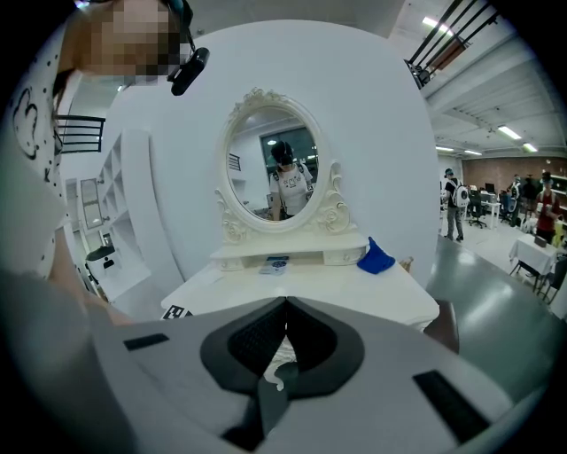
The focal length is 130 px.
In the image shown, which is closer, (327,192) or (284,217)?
(327,192)

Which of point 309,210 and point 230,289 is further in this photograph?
point 309,210

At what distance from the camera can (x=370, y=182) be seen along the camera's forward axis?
0.516 metres

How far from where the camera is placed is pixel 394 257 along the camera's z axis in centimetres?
57.6

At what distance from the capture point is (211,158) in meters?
0.637

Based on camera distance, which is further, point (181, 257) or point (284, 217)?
point (181, 257)

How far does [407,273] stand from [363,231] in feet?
0.870

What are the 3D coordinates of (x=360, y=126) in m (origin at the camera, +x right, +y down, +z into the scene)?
(0.332, -0.461, 0.459)

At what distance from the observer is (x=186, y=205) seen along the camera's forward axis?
76.1cm

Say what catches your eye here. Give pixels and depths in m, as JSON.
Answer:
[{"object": "card", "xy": [276, 263], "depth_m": 0.632}]

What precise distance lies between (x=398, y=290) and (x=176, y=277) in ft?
4.755

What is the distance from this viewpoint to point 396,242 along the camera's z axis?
1.832 ft

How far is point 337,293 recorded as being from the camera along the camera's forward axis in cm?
38.0

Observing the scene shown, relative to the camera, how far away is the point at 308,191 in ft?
1.933

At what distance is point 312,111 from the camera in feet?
1.553

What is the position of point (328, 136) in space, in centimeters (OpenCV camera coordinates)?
(18.7, -40.8, 49.5)

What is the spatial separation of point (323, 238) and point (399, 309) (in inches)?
15.31

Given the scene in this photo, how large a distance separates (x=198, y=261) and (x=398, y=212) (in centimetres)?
127.4
